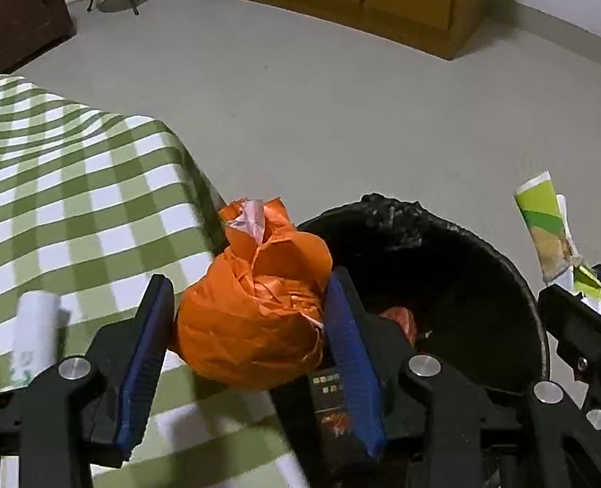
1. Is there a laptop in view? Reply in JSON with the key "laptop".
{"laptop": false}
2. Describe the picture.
A gripper holds a crumpled orange bundle near an open black bin, beside a table with a checkered cloth.
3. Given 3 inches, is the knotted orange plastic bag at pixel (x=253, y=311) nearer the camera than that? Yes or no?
no
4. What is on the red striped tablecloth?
The tablecloth is actually green and white checkered, and a white cylindrical object is on it.
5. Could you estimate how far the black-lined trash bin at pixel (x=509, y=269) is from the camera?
11.3 inches
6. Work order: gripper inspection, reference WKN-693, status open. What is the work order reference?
The work order reference is WKN-693.
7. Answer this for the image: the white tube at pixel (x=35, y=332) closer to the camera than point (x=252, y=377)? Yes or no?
no
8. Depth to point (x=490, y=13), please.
59.7 inches
